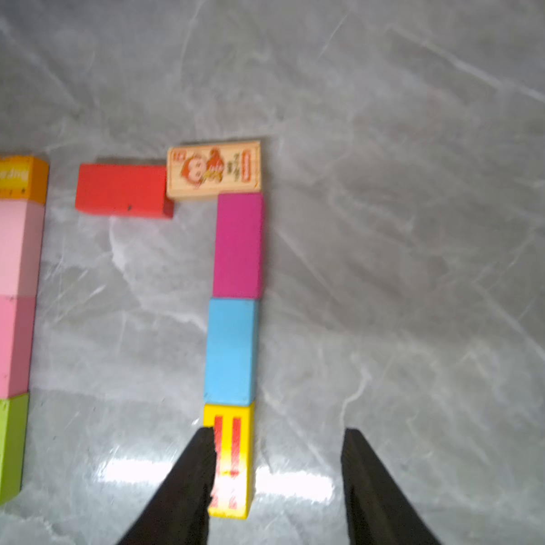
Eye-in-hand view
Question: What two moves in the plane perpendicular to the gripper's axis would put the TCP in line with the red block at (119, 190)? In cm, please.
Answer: Left 10.3 cm and up 4.4 cm.

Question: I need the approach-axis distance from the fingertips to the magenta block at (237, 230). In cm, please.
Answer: Roughly 11.4 cm.

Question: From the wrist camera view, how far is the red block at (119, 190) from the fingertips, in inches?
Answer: Roughly 6.9 in.

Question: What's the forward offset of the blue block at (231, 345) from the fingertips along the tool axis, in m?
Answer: Roughly 0.082 m.

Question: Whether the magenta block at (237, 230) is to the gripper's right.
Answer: No.

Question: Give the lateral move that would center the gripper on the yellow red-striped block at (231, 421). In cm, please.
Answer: Left 2.8 cm.

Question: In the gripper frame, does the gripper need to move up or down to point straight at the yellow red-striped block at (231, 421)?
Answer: Down.

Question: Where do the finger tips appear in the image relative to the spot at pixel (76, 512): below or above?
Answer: Above.

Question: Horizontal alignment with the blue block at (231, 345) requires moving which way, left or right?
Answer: Left.

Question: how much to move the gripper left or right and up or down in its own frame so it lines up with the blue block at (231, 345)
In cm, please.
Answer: Left 2.9 cm and down 3.0 cm.

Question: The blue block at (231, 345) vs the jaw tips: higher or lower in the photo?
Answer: Higher.

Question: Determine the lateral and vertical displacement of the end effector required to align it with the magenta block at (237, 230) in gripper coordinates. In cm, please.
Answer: Left 2.6 cm and up 2.6 cm.

